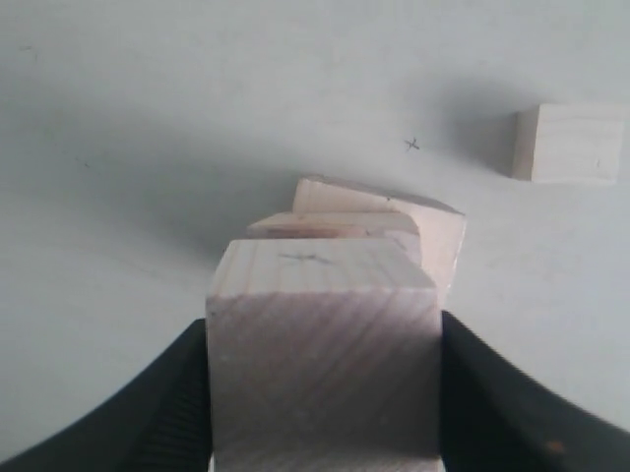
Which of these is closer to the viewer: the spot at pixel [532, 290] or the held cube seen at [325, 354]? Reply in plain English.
The spot at pixel [532, 290] and the held cube seen at [325, 354] differ in depth, and the closer of them is the held cube seen at [325, 354].
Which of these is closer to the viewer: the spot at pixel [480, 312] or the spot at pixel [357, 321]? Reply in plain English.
The spot at pixel [480, 312] and the spot at pixel [357, 321] differ in depth, and the closer of them is the spot at pixel [357, 321].
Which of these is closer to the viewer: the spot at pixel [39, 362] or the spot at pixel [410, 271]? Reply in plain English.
The spot at pixel [39, 362] and the spot at pixel [410, 271] differ in depth, and the closer of them is the spot at pixel [410, 271].
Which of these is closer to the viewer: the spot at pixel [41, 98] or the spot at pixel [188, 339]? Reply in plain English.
The spot at pixel [41, 98] and the spot at pixel [188, 339] differ in depth, and the closer of them is the spot at pixel [188, 339].
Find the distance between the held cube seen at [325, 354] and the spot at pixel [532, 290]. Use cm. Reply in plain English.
Going straight from the held cube seen at [325, 354] to the spot at pixel [532, 290] covers 23.6 cm.
